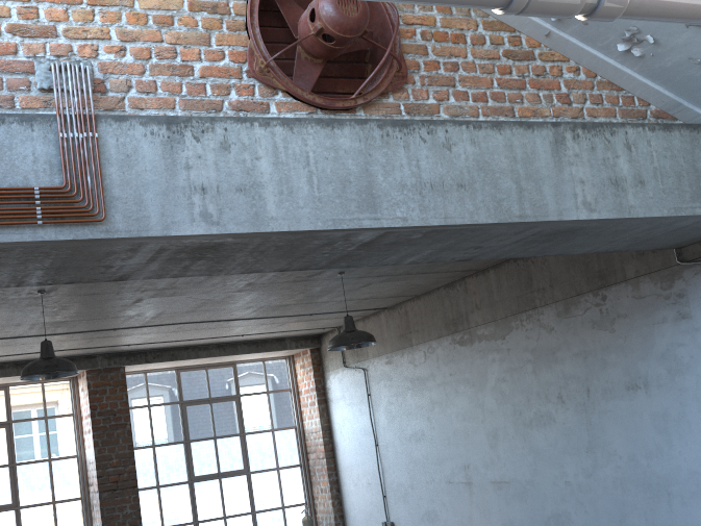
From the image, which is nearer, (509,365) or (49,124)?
(49,124)

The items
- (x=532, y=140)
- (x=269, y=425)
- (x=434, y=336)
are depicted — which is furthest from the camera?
(x=269, y=425)

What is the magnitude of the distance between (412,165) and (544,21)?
1.50m

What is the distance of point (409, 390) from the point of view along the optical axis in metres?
11.9

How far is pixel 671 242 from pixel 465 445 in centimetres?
423

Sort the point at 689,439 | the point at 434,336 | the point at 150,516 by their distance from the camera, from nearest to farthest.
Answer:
1. the point at 689,439
2. the point at 434,336
3. the point at 150,516

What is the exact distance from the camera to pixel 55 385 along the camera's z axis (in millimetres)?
13112

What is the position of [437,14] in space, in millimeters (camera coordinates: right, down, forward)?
(560, -1604, 6068)

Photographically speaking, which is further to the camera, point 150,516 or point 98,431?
point 150,516

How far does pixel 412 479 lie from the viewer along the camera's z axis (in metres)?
11.9

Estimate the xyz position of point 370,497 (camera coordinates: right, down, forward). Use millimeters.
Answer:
(278, 3312, 12996)

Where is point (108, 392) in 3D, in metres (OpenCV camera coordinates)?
(-3.37, 1.80, 12.66)

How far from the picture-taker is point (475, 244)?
6.33 meters

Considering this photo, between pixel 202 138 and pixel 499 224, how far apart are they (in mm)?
1954

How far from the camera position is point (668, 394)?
8.10m

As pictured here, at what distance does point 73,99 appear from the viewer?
185 inches

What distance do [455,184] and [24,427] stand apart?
928cm

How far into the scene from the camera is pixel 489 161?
583cm

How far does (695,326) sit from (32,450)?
29.9ft

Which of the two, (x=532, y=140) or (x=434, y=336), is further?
(x=434, y=336)

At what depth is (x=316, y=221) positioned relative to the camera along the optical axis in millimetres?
5194

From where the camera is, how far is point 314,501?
564 inches

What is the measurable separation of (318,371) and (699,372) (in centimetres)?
724
